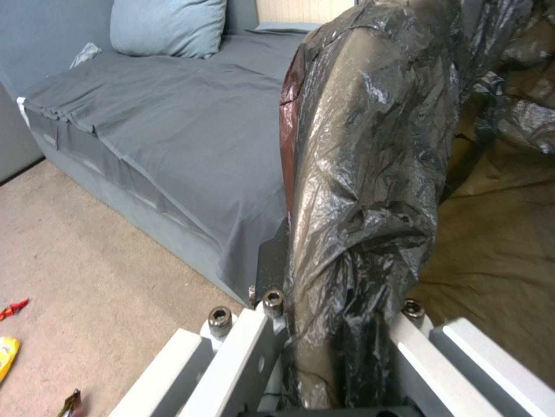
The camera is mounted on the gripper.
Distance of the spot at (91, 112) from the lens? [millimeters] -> 824 millimeters
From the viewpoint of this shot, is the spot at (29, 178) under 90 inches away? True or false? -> True
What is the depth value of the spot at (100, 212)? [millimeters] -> 1042 millimeters
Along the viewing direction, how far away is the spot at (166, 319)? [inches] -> 28.2 inches
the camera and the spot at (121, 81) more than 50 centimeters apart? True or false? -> True
